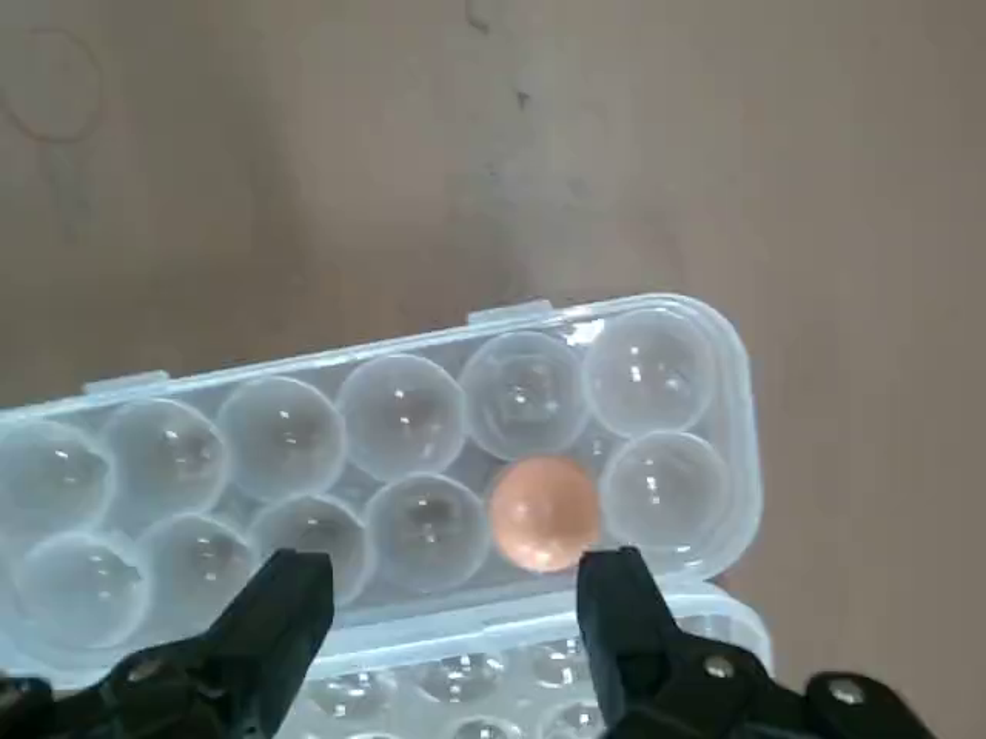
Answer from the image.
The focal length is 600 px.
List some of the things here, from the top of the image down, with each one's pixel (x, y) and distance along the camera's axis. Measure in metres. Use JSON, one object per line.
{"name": "brown egg", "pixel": [544, 511], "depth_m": 0.211}
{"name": "clear plastic egg carton", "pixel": [133, 511], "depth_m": 0.239}
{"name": "clear plastic egg carton", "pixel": [532, 681], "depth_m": 0.255}

